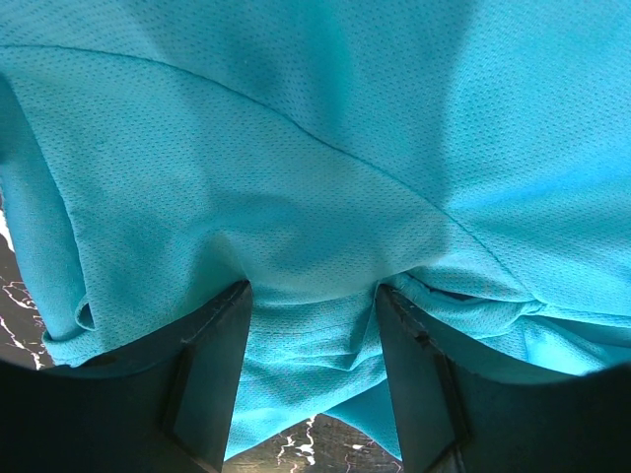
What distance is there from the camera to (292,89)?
0.102 meters

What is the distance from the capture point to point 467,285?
133mm

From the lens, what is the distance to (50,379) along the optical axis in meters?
0.044

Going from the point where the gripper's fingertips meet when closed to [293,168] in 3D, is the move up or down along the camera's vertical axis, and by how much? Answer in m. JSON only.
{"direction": "up", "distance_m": 0.040}

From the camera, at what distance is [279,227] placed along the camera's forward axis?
12.2cm

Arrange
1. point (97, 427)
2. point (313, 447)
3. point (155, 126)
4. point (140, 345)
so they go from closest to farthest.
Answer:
point (97, 427) < point (140, 345) < point (155, 126) < point (313, 447)

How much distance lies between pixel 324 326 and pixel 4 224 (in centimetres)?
11.9

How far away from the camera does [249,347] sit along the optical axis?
14.7 centimetres

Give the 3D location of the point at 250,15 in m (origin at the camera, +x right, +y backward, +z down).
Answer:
(-0.016, -0.092, -0.054)

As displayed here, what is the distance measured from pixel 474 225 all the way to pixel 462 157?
24mm

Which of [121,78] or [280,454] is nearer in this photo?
[121,78]

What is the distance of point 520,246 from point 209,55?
10.8cm

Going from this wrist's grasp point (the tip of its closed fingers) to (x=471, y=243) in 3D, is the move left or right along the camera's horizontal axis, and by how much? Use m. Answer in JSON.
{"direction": "right", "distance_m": 0.052}

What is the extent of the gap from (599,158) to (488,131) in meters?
0.035

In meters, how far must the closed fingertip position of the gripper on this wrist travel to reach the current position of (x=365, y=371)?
0.042

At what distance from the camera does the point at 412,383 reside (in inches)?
3.69

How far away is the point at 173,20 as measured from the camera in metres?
0.092

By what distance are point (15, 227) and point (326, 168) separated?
10.0 cm

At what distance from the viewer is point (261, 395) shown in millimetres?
161

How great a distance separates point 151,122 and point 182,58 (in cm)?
2.0

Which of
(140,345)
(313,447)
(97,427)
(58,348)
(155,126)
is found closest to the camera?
(97,427)

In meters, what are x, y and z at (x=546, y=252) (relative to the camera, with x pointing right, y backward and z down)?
(0.075, -0.124, 0.004)

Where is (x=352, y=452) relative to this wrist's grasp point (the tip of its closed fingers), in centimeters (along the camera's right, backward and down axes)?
(2.4, -8.5, 11.1)

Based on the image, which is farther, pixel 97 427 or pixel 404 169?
pixel 404 169

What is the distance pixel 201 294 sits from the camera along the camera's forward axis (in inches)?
5.24

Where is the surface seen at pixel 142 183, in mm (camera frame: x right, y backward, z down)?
(-53, -115, -17)

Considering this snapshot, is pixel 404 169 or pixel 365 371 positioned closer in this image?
pixel 404 169
